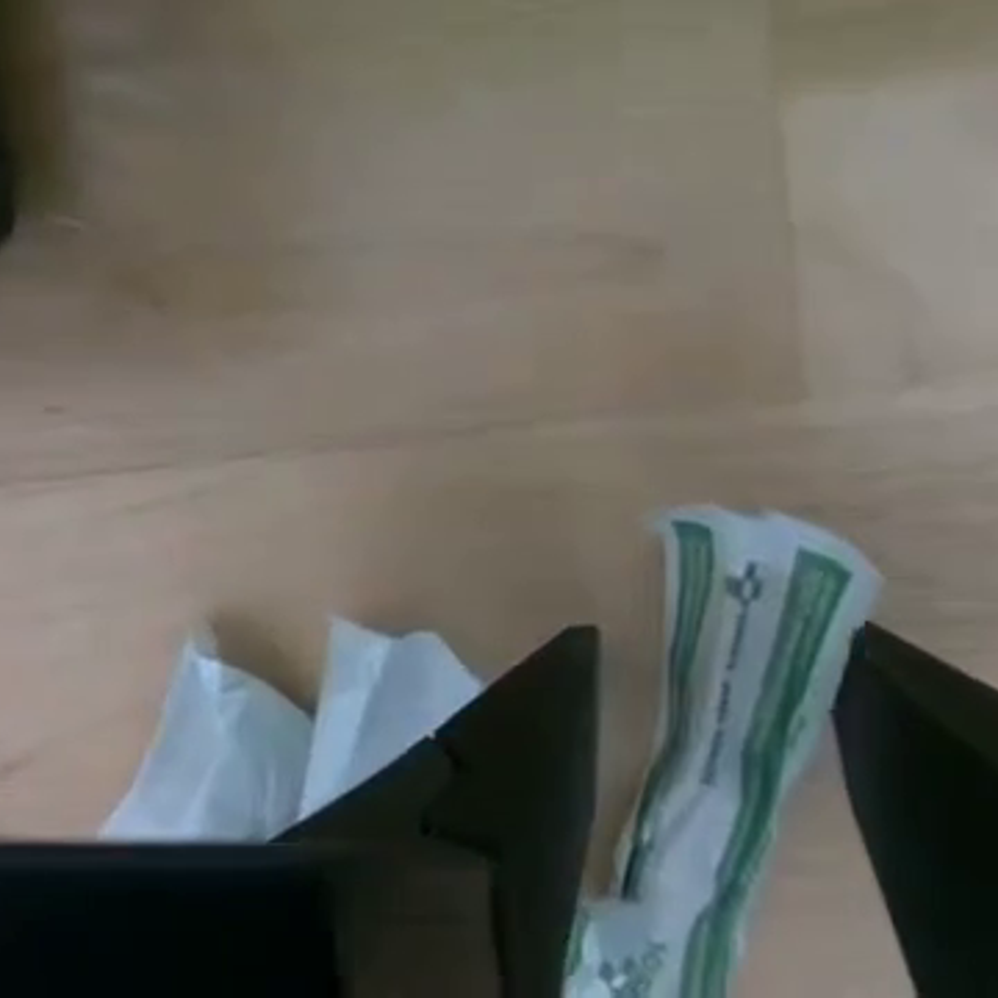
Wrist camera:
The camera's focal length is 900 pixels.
In the wrist view, how should the gripper be shifted to sit in line with the green-striped packet @ (733, 666)?
Right 2 mm / down 1 mm
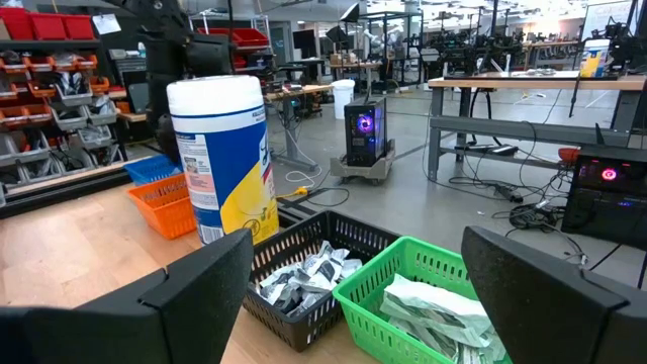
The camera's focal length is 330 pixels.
In the wrist view, how should the gripper be shifted to sit in line with the black bin @ (307, 273)?
Left 29 mm / down 138 mm
